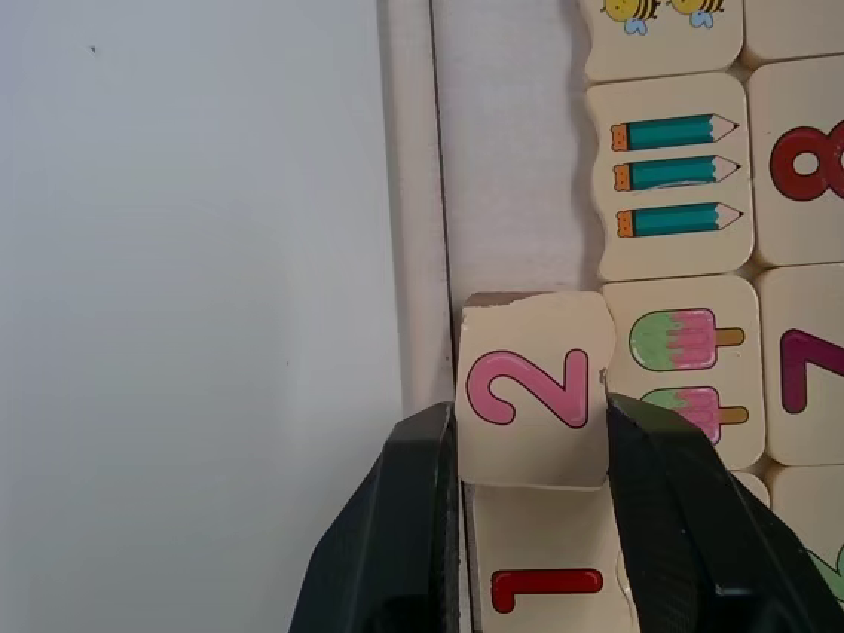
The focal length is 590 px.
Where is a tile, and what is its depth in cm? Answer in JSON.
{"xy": [840, 193], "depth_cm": 10.3}
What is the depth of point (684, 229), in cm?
10.6
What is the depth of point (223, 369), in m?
0.123
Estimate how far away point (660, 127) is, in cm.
10.6
